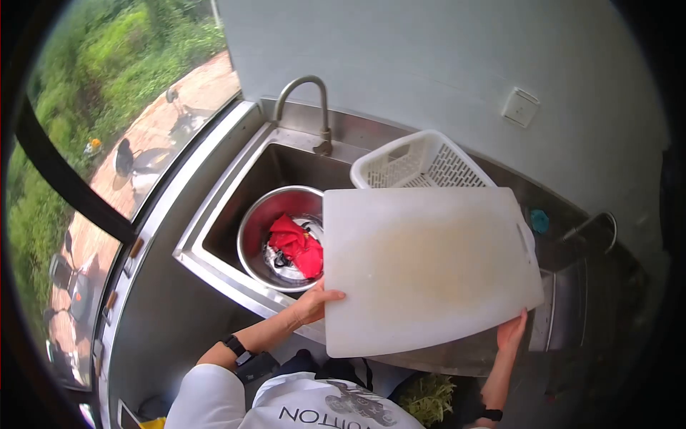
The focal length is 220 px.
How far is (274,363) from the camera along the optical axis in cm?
27.3

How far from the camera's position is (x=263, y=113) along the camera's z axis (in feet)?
2.850

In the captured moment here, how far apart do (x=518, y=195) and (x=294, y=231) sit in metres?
0.941

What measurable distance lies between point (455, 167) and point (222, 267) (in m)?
0.803

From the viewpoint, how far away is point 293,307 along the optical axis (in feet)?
1.197

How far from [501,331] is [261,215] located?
2.864ft

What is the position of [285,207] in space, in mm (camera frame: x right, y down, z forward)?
(-225, 20, 867)

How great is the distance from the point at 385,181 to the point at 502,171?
437mm

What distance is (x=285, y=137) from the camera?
0.872m

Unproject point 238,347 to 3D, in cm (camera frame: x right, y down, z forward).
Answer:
(-17.2, 24.3, 27.8)

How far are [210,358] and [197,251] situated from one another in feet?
1.519

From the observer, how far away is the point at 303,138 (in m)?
0.862

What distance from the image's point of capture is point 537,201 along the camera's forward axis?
2.359 ft

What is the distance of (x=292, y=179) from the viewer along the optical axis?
1.015 m

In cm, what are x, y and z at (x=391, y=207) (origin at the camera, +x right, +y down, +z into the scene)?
(11.1, 1.2, 48.1)

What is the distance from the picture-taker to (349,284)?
0.394 meters

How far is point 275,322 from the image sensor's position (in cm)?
34.4
